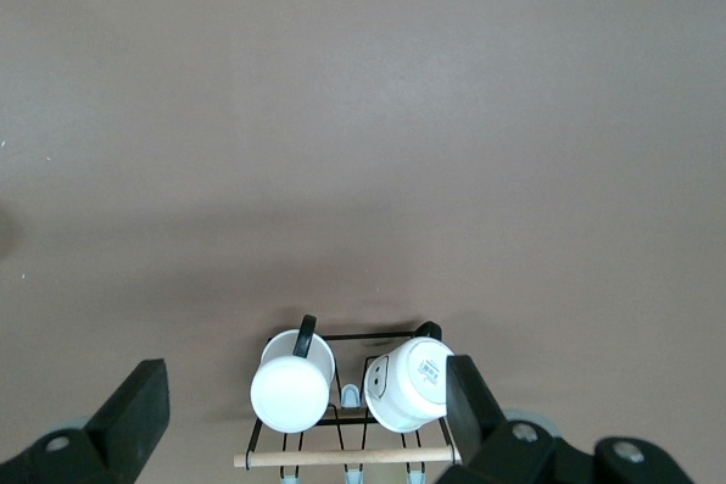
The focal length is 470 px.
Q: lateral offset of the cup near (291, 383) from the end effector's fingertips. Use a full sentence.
Centering the tool tip on the cup near (291, 383) calls for a sideways translation of 1.5 inches to the left.

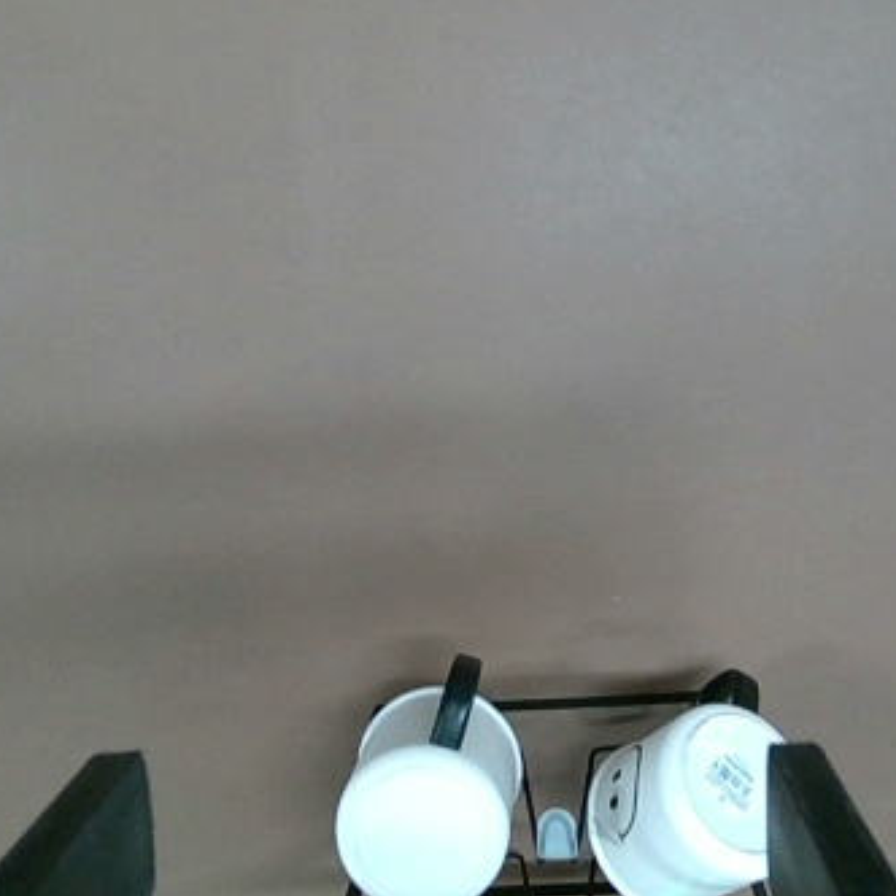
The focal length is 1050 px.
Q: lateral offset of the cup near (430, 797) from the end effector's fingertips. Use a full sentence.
Centering the tool tip on the cup near (430, 797) calls for a sideways translation of 1.4 inches to the left.

